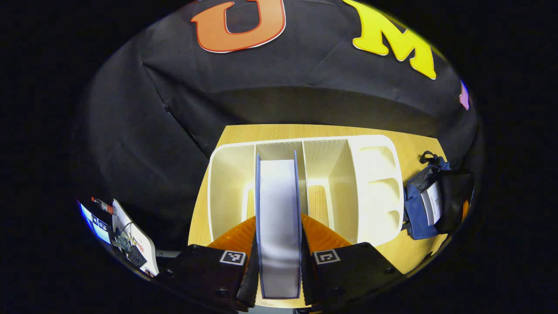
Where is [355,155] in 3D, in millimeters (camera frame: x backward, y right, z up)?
(-215, 135, 6)

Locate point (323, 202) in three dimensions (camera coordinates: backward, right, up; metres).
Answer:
(-0.330, 0.118, -0.127)

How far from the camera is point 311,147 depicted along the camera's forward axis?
0.236m

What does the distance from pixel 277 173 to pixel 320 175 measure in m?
0.230

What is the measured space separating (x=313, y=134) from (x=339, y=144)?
0.257 m

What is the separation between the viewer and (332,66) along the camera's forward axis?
0.277 metres

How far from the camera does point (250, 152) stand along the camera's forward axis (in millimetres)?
242

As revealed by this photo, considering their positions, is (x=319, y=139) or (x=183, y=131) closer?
(x=319, y=139)

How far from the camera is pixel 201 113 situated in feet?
1.666

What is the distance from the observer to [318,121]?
0.484 meters

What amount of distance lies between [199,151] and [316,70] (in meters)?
0.716

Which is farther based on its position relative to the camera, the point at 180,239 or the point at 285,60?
the point at 180,239

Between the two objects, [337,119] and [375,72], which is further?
[337,119]

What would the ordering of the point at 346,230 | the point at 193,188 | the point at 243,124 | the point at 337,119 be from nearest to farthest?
the point at 346,230 < the point at 337,119 < the point at 243,124 < the point at 193,188

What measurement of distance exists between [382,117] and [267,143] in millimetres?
468

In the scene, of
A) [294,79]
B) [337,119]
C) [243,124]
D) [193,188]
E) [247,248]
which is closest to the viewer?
[247,248]

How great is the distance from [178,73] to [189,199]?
0.801 meters

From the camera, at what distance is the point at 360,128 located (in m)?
0.466

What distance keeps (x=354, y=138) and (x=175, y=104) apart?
0.650m

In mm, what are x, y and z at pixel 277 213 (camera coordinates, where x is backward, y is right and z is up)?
(-116, 0, -56)

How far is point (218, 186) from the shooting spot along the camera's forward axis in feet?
0.769

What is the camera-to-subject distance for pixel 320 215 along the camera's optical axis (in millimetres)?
312

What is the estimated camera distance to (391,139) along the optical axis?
0.426 metres
